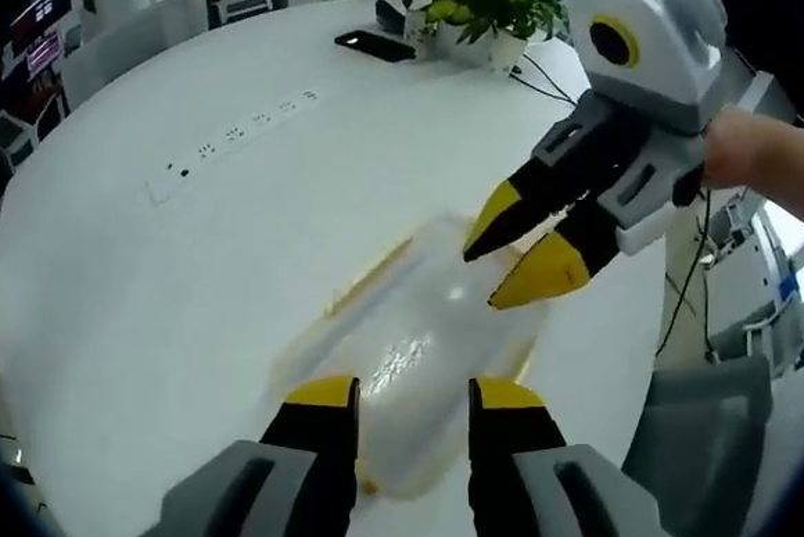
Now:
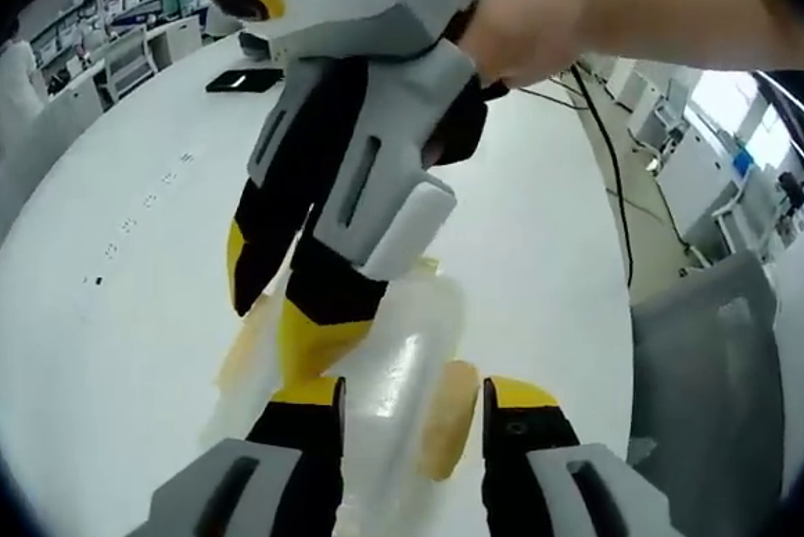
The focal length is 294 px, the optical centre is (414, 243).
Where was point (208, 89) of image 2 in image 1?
[337, 41]
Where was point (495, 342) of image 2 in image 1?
[546, 354]
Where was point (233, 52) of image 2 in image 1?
[365, 15]
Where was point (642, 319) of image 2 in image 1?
[659, 385]
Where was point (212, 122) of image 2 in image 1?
[340, 73]
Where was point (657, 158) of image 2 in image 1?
[714, 254]
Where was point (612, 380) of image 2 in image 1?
[620, 426]
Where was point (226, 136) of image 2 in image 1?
[353, 91]
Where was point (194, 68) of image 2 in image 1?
[322, 17]
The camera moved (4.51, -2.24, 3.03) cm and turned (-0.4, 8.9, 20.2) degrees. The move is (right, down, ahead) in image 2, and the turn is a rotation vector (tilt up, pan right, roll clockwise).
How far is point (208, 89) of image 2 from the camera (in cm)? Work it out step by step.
In image 1: (337, 41)
Lens distortion: too large to triangulate
Depth ≈ 42.6 cm
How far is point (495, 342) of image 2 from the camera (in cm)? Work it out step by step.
In image 1: (546, 354)
Lens distortion: too large to triangulate
Depth ≈ 23.0 cm
